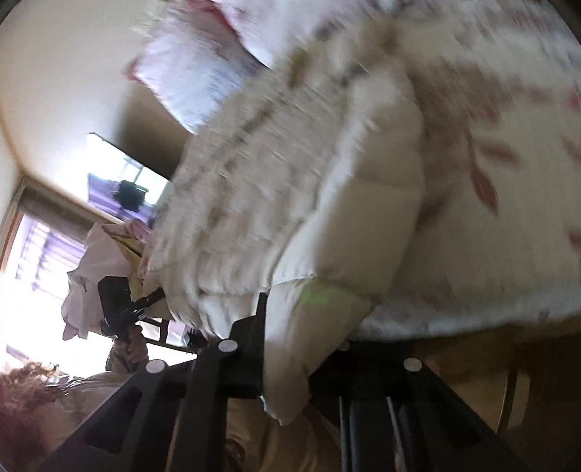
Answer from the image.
Identify whichever of the spot at pixel <430, 91> and the spot at pixel <248, 71> lies farther from the camera.
A: the spot at pixel <248, 71> B: the spot at pixel <430, 91>
Answer: A
How far away from the viewer does the spot at pixel <294, 381> sit?
A: 7 cm B: 4 cm
Answer: A
From the camera's point of view, how much farther is the spot at pixel <451, 181> than the spot at pixel <307, 323>?
A: 11 cm B: 5 cm
Answer: B
